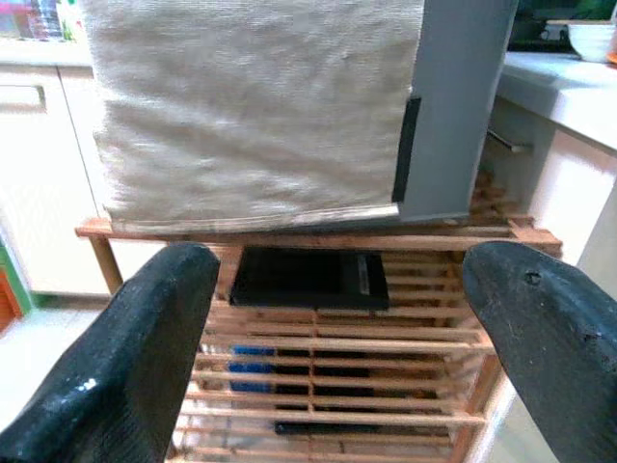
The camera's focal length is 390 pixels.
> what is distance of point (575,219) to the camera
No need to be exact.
17 inches
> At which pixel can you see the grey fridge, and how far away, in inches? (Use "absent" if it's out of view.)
(459,107), 16 inches
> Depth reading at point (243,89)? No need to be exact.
14 inches
